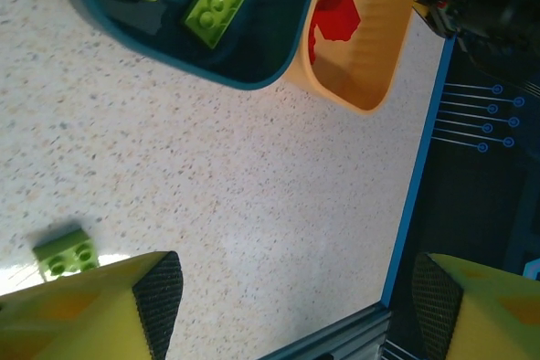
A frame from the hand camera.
Question: Sweeping your eyes across this photo in one direction, from which side, left or right, should you start so that the red lego seen at column 335, row 16 is seen before the light green lego seen at column 216, row 5?
Answer: right

Question: After a horizontal flip of the picture, which one should I tell a viewer is the leftmost, the red lego seen at column 335, row 16 or the light green lego seen at column 216, row 5?
Answer: the red lego

